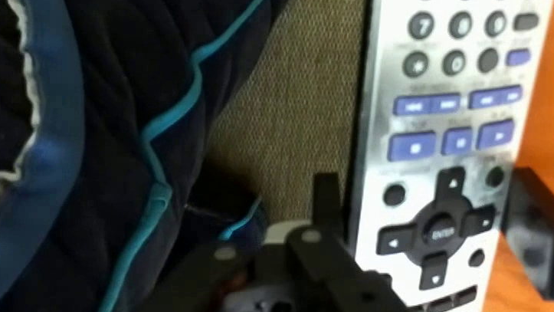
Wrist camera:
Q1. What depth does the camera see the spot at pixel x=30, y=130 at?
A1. 16.3cm.

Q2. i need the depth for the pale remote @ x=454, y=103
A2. 14.5cm.

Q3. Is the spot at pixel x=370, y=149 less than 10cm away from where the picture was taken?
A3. No.

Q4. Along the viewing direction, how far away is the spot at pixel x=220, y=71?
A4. 26.6cm.

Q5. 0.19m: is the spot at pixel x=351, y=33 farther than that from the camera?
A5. Yes.

